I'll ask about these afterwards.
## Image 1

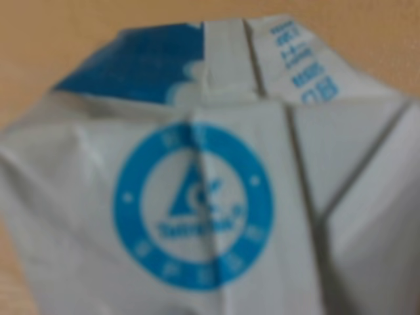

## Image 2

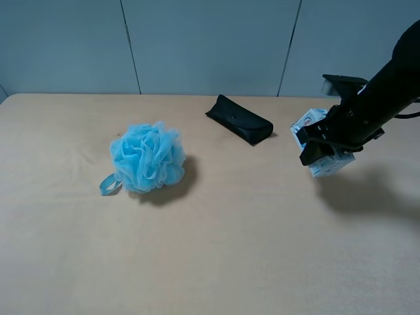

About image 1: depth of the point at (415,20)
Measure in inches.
7.8
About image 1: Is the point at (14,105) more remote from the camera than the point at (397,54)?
Yes
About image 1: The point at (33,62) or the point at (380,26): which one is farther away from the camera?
point at (33,62)
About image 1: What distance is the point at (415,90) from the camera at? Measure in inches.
7.8
